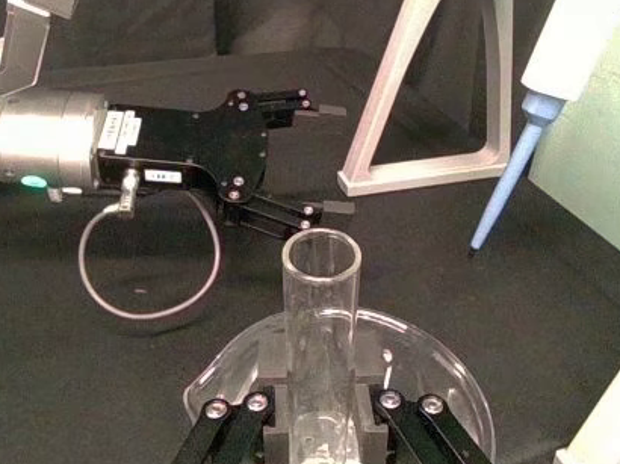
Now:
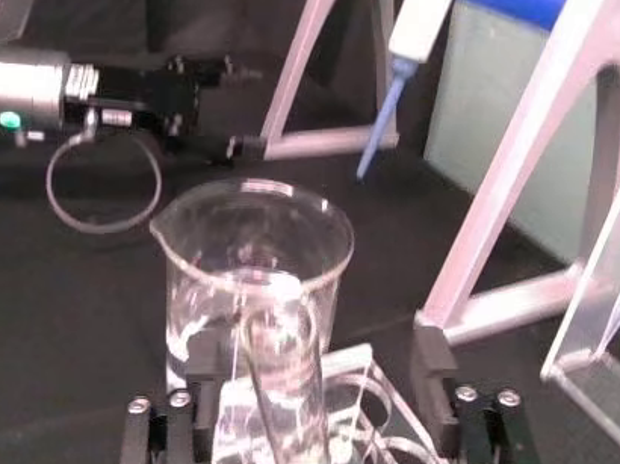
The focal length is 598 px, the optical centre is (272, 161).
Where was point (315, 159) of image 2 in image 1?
[409, 193]
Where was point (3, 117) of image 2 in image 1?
[26, 178]
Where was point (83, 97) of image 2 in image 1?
[121, 152]
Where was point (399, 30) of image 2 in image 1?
[538, 59]
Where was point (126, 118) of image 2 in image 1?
[174, 176]
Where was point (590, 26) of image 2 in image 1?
out of view
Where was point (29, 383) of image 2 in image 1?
out of view
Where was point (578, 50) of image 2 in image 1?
out of view
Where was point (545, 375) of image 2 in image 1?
out of view
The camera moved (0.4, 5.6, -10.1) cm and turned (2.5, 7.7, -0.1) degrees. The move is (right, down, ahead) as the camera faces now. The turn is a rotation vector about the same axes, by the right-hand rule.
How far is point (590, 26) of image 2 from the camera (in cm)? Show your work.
Match in image 1: out of view, so can't triangulate
Depth: about 31.4 cm
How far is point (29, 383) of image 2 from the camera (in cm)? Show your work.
Match in image 1: out of view, so can't triangulate
Depth: about 34.4 cm
